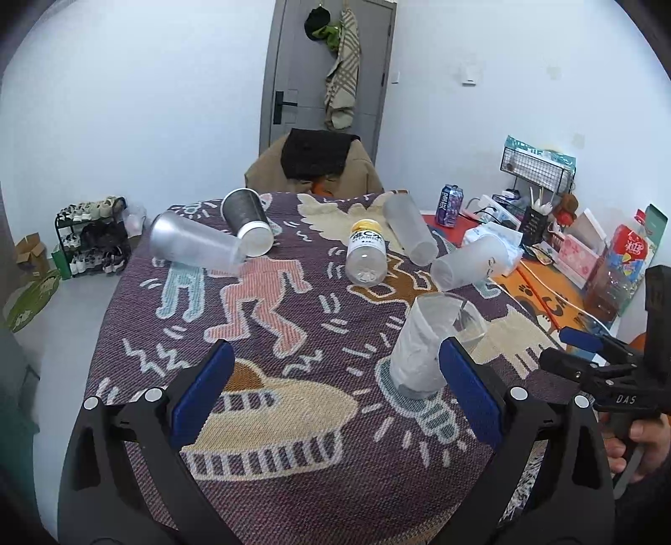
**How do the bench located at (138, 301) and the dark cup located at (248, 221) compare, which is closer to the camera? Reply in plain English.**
Between the bench located at (138, 301) and the dark cup located at (248, 221), the one more in the foreground is the bench.

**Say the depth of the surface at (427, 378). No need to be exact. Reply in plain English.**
Along the camera's viewing axis, the surface at (427, 378) is 21 cm out.

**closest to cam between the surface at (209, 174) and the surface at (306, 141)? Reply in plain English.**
Between the surface at (209, 174) and the surface at (306, 141), the one more in the foreground is the surface at (306, 141).

